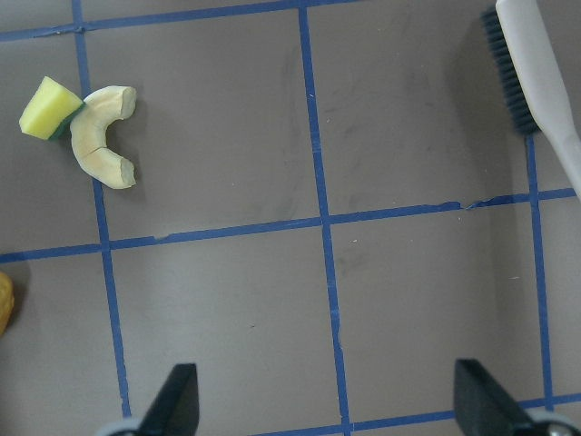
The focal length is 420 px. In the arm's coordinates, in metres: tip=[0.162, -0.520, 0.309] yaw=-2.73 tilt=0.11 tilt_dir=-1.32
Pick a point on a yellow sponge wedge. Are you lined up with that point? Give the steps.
Yellow sponge wedge: at (50, 108)
Where the gripper would land: (300, 273)
Error right in the image ≈ -0.243 m
Error up in the image ≈ 0.174 m
Image right, in the arm's axes = (cos(yaw), sin(yaw)) = (cos(-2.73), sin(-2.73)) = (-0.916, -0.400)
Image up, in the arm's axes = (-sin(yaw), cos(yaw)) = (0.400, -0.916)
Move = error right * image right + error up * image up = -0.243 * (-0.916, -0.400) + 0.174 * (0.400, -0.916) = (0.292, -0.062) m
Goal = tip + move = (0.162, -0.520) + (0.292, -0.062) = (0.454, -0.582) m
Distance to move = sqrt(0.292^2 + (-0.062)^2) = 0.299 m
Lined up (within 0.02 m)? 0.299 >= 0.02, so no
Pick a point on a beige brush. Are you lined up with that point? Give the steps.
Beige brush: at (536, 74)
Where the gripper would land: (300, 273)
Error right in the image ≈ 0.234 m
Error up in the image ≈ 0.199 m
Image right, in the arm's axes = (cos(yaw), sin(yaw)) = (cos(-2.73), sin(-2.73)) = (-0.916, -0.400)
Image up, in the arm's axes = (-sin(yaw), cos(yaw)) = (0.400, -0.916)
Move = error right * image right + error up * image up = 0.234 * (-0.916, -0.400) + 0.199 * (0.400, -0.916) = (-0.135, -0.276) m
Goal = tip + move = (0.162, -0.520) + (-0.135, -0.276) = (0.027, -0.796) m
Distance to move = sqrt((-0.135)^2 + (-0.276)^2) = 0.307 m
Lined up (within 0.02 m)? 0.307 >= 0.02, so no
